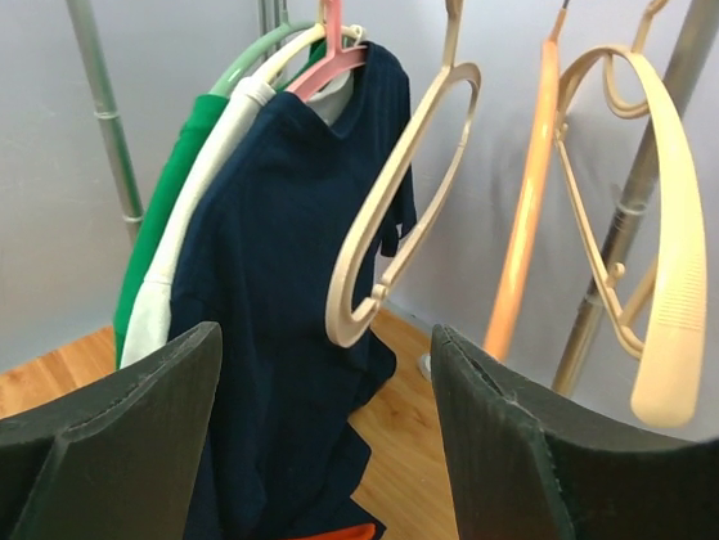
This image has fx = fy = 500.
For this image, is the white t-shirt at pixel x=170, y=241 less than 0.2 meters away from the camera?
no
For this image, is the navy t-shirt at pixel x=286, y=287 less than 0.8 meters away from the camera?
yes
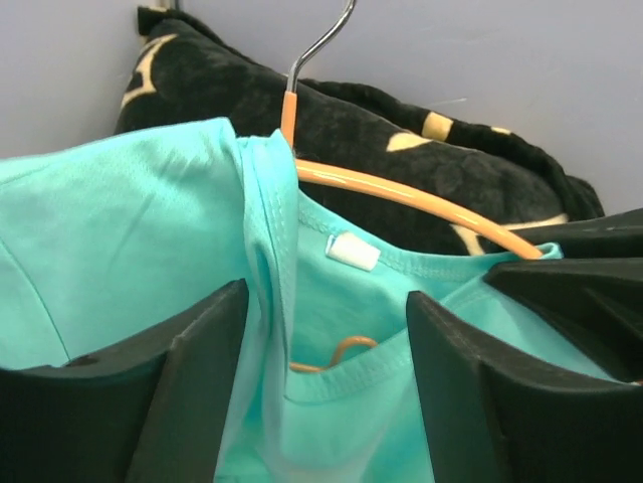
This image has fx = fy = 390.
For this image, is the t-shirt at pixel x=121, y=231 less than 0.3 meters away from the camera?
yes
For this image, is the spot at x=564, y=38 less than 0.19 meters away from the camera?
no
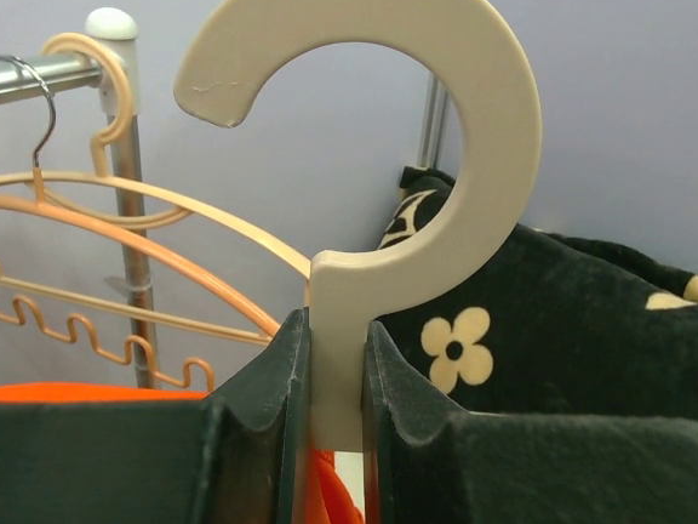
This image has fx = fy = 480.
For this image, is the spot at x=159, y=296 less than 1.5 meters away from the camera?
yes
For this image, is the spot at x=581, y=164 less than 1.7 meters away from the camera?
yes
